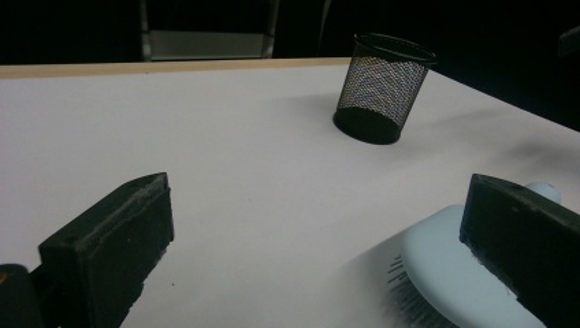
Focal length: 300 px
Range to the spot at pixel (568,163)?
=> 0.396 meters
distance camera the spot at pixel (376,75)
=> 0.295 meters
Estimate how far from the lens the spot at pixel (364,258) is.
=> 0.201 meters
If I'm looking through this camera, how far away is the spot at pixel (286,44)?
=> 1.989 meters
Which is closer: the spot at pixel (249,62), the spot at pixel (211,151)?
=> the spot at pixel (211,151)
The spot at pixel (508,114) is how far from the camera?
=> 0.515 meters
